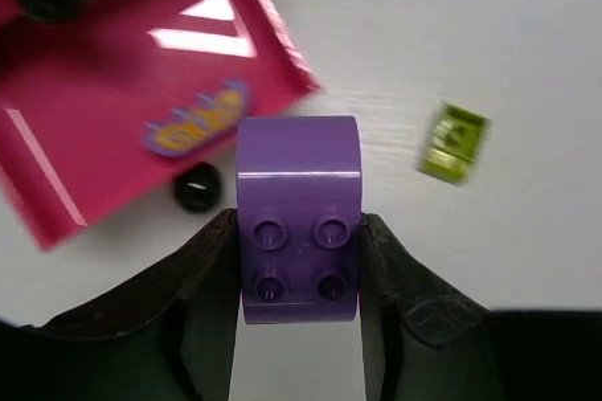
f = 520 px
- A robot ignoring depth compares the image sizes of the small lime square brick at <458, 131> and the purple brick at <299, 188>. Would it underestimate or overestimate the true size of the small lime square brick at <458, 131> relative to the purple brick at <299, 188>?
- Underestimate.
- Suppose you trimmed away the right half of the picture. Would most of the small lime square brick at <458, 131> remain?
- No.
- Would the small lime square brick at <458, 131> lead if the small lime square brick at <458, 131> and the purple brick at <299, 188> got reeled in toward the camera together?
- No.
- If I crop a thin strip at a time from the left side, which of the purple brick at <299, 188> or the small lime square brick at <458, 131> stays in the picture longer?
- The small lime square brick.
